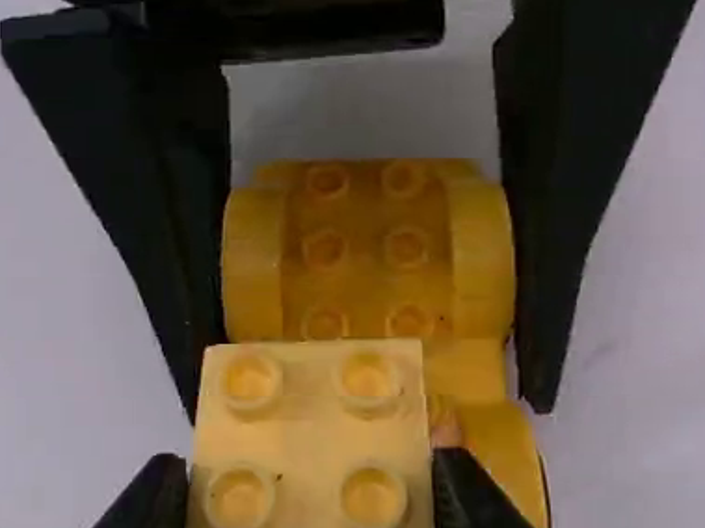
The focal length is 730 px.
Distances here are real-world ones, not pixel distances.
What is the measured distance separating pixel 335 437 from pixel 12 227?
4.75 inches

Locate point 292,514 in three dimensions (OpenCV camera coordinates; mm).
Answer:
(-7, 31, 91)

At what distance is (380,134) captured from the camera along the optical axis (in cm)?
18.7

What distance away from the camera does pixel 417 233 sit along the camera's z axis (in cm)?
14.0

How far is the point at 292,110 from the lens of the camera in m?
0.191

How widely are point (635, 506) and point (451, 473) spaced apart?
0.254 feet

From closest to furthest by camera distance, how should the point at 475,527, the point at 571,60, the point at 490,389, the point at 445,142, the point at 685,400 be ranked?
the point at 475,527 → the point at 571,60 → the point at 490,389 → the point at 685,400 → the point at 445,142

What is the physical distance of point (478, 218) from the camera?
0.440ft

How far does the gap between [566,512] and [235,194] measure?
90 millimetres

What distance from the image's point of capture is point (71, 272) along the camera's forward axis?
0.172 metres

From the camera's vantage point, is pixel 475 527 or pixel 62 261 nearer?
pixel 475 527

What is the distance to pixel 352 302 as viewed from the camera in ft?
0.456

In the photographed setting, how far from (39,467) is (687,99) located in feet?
0.581

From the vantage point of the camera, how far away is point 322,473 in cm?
9.4

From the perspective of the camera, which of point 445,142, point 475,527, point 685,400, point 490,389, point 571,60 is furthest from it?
point 445,142

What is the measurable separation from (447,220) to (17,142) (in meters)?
0.121

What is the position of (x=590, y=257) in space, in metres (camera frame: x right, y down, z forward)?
(0.054, -0.002, 0.170)

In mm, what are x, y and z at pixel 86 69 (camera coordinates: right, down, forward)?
(-40, -29, 106)

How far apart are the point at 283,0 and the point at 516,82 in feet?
0.154

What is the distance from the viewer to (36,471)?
0.153 meters

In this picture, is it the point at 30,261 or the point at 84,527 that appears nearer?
the point at 84,527

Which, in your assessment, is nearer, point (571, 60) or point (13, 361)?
point (571, 60)

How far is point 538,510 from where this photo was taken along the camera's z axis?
0.115m
